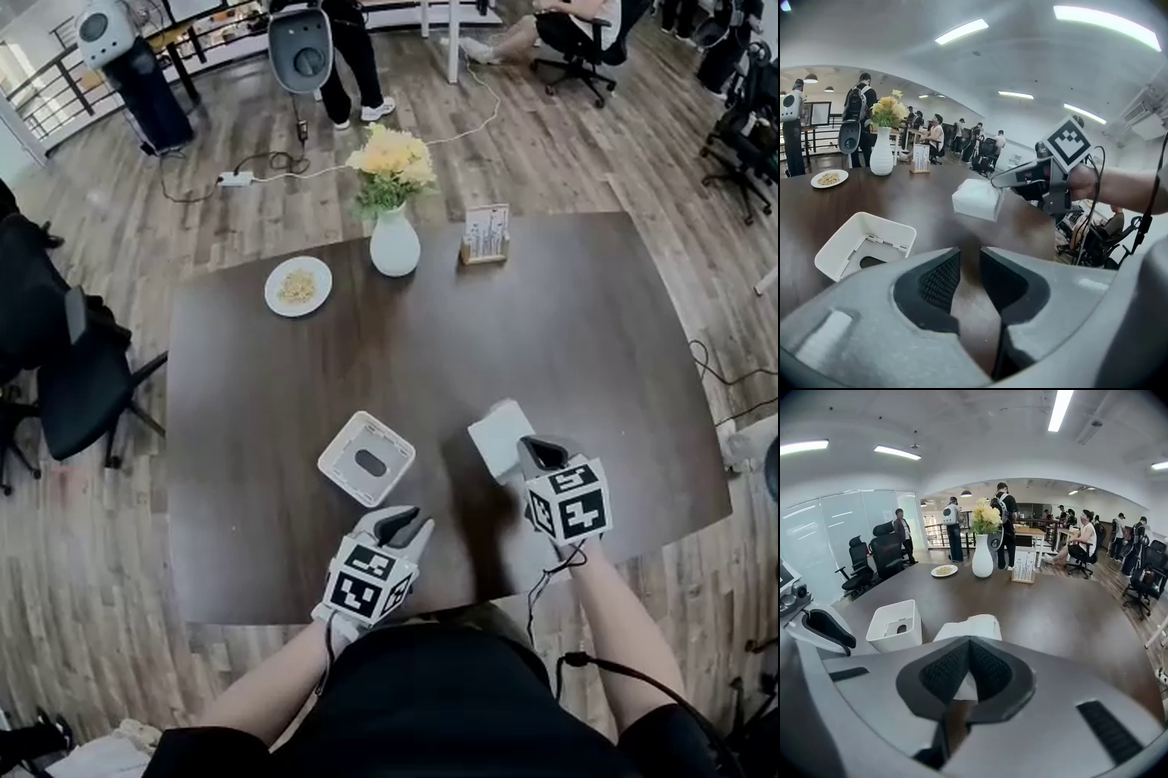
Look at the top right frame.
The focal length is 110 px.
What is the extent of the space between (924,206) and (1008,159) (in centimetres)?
444.5

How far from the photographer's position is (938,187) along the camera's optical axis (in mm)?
485

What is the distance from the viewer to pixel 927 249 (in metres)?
0.23

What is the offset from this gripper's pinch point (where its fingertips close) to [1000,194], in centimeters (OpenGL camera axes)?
(5.0, 4.9, -12.9)

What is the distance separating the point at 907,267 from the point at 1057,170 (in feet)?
0.70

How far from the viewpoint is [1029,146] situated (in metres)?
3.85

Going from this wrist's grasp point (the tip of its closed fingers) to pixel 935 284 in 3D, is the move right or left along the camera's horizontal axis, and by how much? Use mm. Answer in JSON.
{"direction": "left", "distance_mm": 32}

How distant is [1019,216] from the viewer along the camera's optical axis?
1.622 ft

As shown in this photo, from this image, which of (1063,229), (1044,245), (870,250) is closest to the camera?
(870,250)

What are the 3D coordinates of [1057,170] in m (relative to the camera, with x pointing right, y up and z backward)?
(0.128, 0.035, -0.152)

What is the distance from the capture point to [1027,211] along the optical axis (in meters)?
0.57

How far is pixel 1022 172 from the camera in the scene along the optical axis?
193 mm

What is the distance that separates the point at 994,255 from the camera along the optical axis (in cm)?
9.3

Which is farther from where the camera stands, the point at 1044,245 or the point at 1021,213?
the point at 1021,213

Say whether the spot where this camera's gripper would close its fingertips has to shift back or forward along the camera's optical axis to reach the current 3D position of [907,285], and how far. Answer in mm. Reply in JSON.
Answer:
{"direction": "back", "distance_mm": 65}

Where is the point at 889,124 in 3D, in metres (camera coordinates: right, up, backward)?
(-0.327, 0.270, -0.340)

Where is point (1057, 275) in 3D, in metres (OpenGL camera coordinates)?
(0.053, -0.051, -0.054)

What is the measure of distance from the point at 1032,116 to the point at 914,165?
480.1 cm

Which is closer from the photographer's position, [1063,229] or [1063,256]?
[1063,256]

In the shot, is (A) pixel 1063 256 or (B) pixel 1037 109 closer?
(A) pixel 1063 256

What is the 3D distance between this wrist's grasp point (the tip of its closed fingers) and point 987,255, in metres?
0.01

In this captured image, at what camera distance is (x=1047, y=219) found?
1.834 ft

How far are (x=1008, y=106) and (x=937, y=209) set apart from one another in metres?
5.23

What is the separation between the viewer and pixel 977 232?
1.076 ft

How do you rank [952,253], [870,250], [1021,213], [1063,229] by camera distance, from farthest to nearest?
[1063,229], [1021,213], [870,250], [952,253]

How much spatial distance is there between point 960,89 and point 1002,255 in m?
4.79

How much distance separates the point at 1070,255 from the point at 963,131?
4.74m
